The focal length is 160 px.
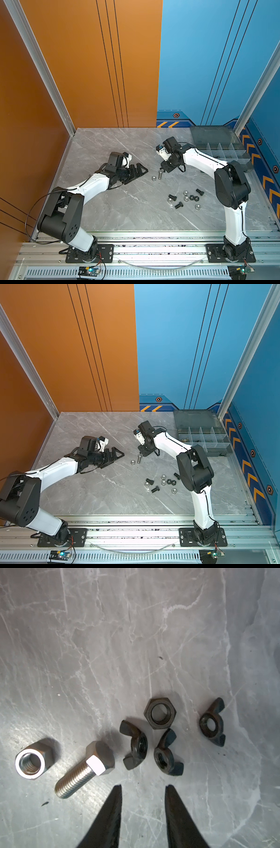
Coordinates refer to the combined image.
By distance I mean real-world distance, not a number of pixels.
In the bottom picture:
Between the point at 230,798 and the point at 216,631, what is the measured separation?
0.144 meters

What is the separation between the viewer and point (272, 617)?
0.135 m

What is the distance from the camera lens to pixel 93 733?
0.138m

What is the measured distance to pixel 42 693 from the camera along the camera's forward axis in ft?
0.442

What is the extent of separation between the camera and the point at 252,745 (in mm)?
143

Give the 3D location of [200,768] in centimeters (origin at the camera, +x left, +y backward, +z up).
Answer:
(-5.6, -14.4, -5.1)

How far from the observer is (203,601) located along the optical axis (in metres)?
0.132

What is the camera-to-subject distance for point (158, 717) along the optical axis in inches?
5.43

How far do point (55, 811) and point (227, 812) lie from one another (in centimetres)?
15.7

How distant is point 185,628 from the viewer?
0.133 m

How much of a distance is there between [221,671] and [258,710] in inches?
1.90

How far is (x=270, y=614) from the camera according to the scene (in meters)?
0.134

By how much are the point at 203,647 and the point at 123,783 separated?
13.4 cm

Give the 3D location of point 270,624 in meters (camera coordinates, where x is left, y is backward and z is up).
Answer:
(-0.117, -0.135, 0.069)

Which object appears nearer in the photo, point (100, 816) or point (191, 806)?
point (100, 816)

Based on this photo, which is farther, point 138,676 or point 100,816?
point 138,676
